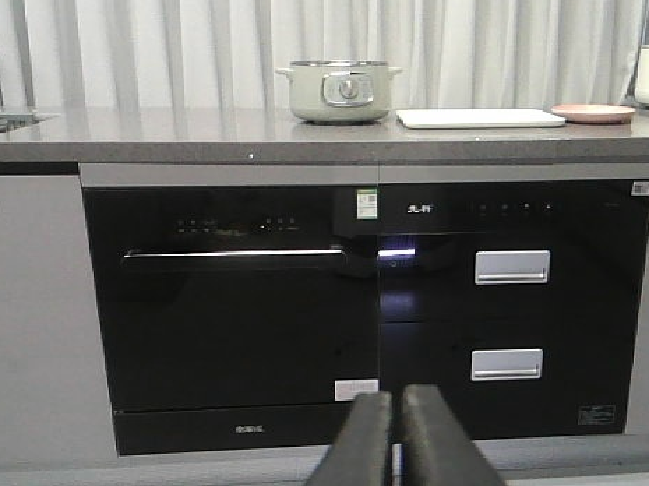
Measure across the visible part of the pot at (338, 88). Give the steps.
Real size: about 13.7 cm
Edges: (338, 60), (338, 122)
Size in pixels = 122 - 60 = 62 px
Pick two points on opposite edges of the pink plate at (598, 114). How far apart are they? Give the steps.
Real size: about 18.0 cm
Edges: (553, 112), (629, 116)
Size in pixels = sqrt((629 - 553)^2 + (116 - 112)^2) = 76 px
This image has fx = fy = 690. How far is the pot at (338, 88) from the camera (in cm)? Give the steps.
Distance = focal length * real size / size in pixels = 690 * 13.7 / 62 = 152.5 cm
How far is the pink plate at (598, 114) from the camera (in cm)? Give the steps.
Distance = focal length * real size / size in pixels = 690 * 18.0 / 76 = 163.4 cm
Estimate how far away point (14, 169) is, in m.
1.36
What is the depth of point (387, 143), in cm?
139.9
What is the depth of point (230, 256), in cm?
143.9
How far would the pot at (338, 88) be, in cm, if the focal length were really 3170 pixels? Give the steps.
Distance = focal length * real size / size in pixels = 3170 * 13.7 / 62 = 700.5 cm
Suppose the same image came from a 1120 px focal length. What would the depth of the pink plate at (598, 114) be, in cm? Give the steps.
Distance = focal length * real size / size in pixels = 1120 * 18.0 / 76 = 265.3 cm
